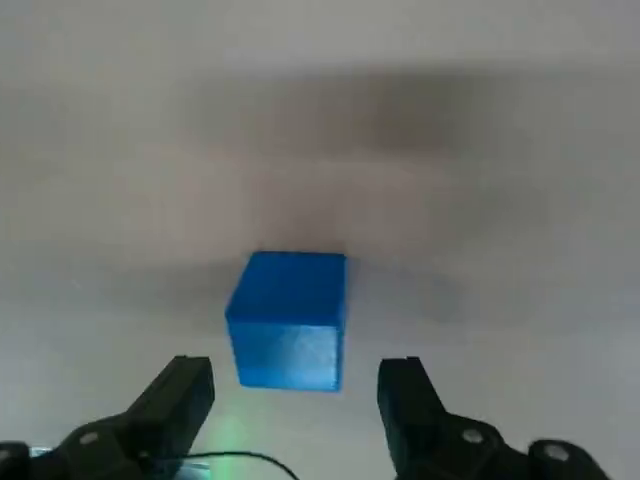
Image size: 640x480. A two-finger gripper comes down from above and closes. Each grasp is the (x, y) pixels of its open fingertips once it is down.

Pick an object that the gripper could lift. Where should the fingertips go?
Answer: [[223, 306], [372, 297]]

